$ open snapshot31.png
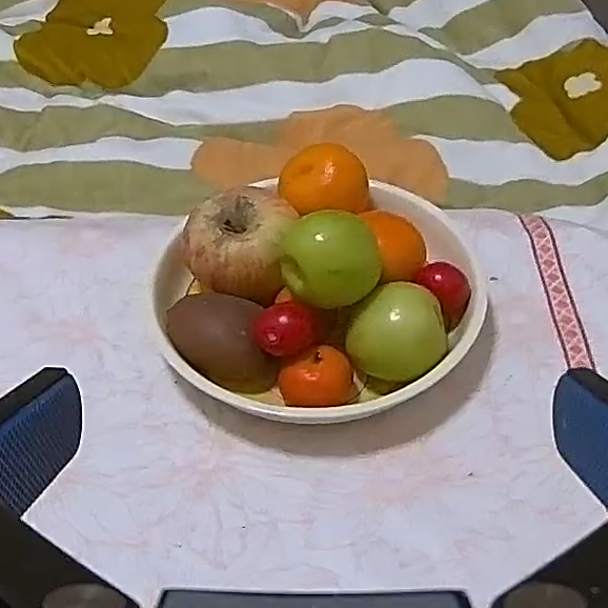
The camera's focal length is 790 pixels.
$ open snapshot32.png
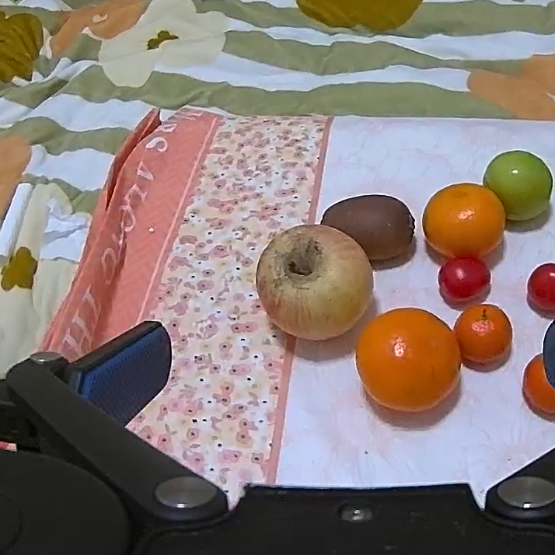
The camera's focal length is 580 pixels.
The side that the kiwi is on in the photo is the right.
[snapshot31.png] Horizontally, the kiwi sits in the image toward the left.
